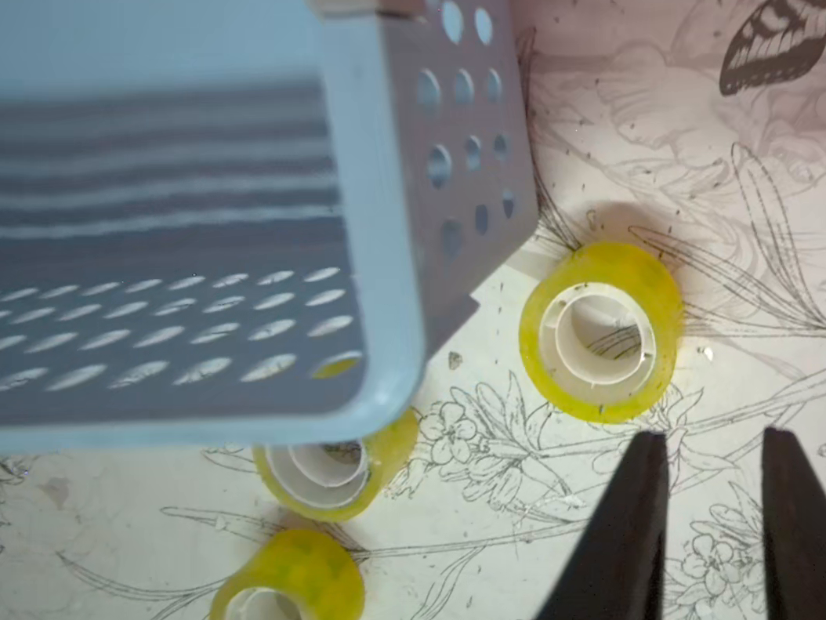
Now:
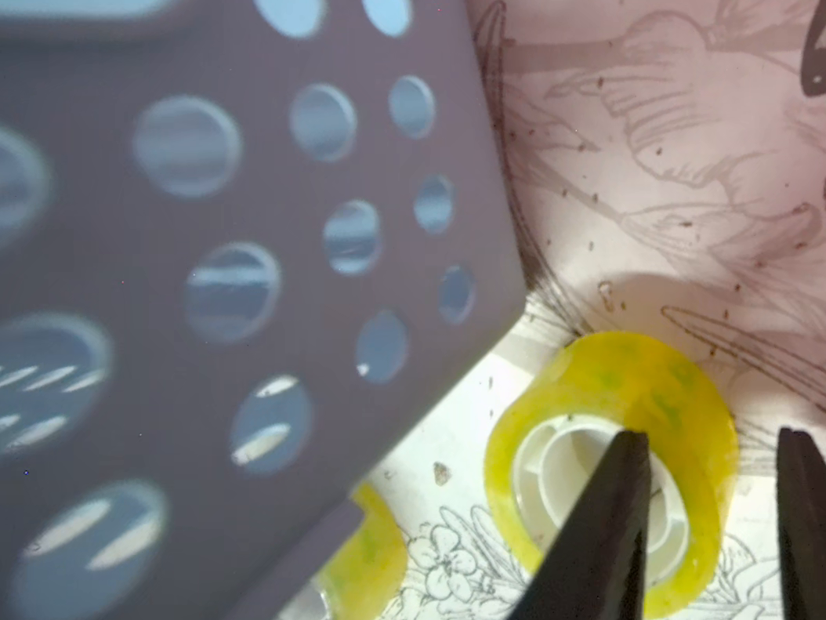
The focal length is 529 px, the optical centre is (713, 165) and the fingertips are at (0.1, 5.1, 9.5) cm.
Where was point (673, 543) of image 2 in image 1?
[636, 366]
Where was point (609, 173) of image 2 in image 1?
[598, 139]
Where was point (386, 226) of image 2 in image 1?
[484, 150]
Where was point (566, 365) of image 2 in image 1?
[570, 261]
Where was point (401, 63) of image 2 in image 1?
[489, 60]
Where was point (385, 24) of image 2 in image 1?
[483, 37]
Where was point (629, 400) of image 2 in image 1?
[622, 273]
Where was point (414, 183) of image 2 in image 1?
[494, 133]
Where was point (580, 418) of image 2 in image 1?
[590, 286]
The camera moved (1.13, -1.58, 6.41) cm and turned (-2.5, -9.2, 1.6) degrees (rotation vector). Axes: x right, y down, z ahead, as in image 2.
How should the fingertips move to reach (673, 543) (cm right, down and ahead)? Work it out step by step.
Same point in image 1: (636, 366)
Lens distortion: small
Corrected for the turn = (636, 366) rotated by (2.5, 9.2, -1.6) degrees = (727, 339)
Shift in y = 339 - 543 = -204 px
Pixels from centre = 339 - 165 = 174 px
Depth = (focal length × move down - pixels from centre × move ahead) / shift = (529 × (-1.58) - 174 × 6.41) / (-204) = (-835.82 - 1115.34) / (-204) = -1951.16 / (-204) = 9.6 cm
Right of the camera ≈ -0.7 cm
Down from the camera ≈ 6.4 cm
Offset = (right, down, depth) - fingertips = (-0.7, 6.4, 9.6) - (0.1, 5.1, 9.5) = (-0.8, 1.3, 0.1) cm
Would closing now pinch that exact spot? maybe
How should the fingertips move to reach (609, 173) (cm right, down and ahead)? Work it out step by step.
Same point in image 1: (598, 139)
Lens distortion: small
Corrected for the turn = (598, 139) rotated by (2.5, 9.2, -1.6) degrees = (683, 119)
Shift in x = 683 - 609 = 74 px
Pixels from centre = 683 - 713 = -30 px
Depth = (focal length × move right - pixels from centre × move ahead) / shift = (529 × 1.13 - (-30) × 6.41) / 74 = (597.77 - (-192.3)) / 74 = 790.07 / 74 = 10.7 cm
Right of the camera = (x - centre x) × depth / focal length = (609 - 713) × 10.7 / 529 = -2.1 cm
Down from the camera = (y - centre y) × depth / focal length = (173 - 165) × 10.7 / 529 = 0.2 cm
Offset = (right, down, depth) - fingertips = (-2.1, 0.2, 10.7) - (0.1, 5.1, 9.5) = (-2.2, -4.9, 1.2) cm
Would closing now pinch that exact spot? no
